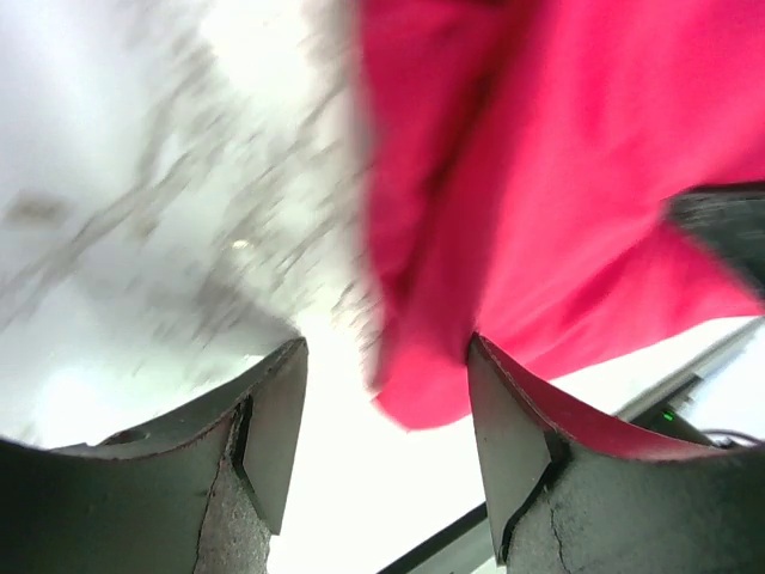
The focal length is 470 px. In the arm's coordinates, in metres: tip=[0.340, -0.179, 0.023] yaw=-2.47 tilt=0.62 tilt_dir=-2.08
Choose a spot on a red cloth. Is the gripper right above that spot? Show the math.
Red cloth: pixel (540, 126)
Where the gripper would land: (357, 318)
Gap right in the picture ~ 0.040 m
Gap up in the picture ~ 0.067 m
Picture right, in the arm's axes = (cos(yaw), sin(yaw)) = (cos(-2.47), sin(-2.47)) = (-0.783, -0.622)
Picture up, in the arm's axes = (-sin(yaw), cos(yaw)) = (0.622, -0.783)
Move = gap right * picture right + gap up * picture up = 0.040 * (-0.783, -0.622) + 0.067 * (0.622, -0.783) = (0.010, -0.077) m
Goal = tip + move = (0.340, -0.179) + (0.010, -0.077) = (0.350, -0.256) m
Distance to move = sqrt(0.010**2 + (-0.077)**2) = 0.078 m
Lined up (within 0.02 m)? 0.078 >= 0.02, so no
